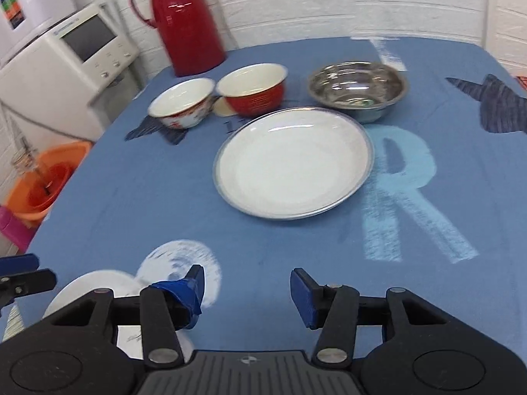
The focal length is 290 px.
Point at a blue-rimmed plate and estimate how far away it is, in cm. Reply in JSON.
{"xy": [293, 162], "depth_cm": 33.4}
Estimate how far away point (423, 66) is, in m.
0.426
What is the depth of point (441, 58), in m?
0.437
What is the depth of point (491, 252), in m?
0.199
